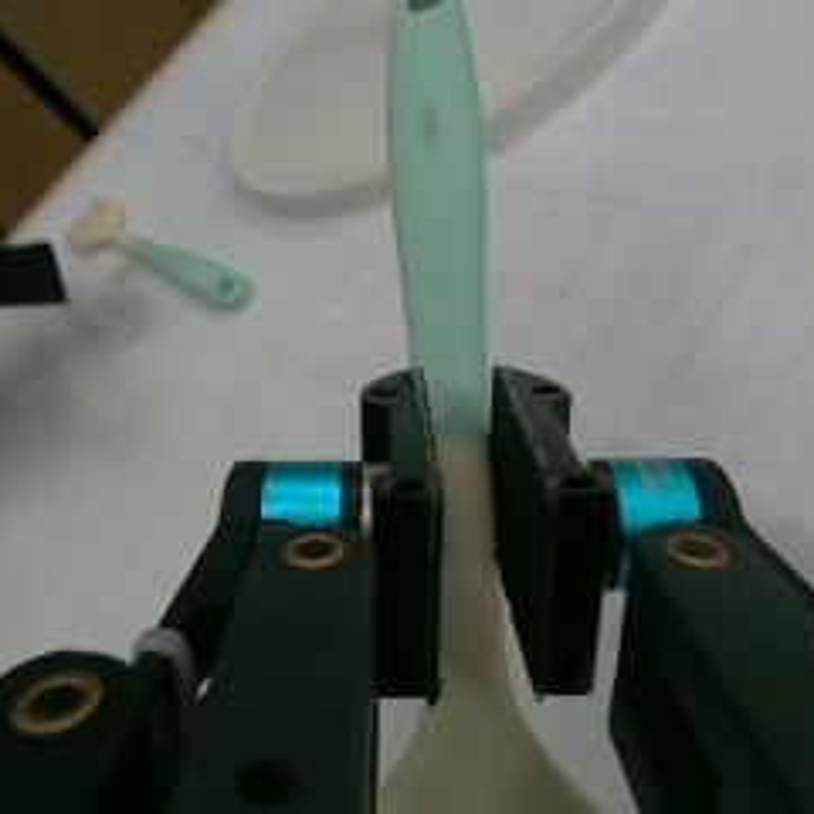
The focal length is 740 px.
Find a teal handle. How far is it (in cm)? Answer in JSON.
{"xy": [435, 110], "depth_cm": 12.4}
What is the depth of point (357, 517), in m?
0.082
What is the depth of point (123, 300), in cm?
32.6
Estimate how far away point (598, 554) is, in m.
0.075
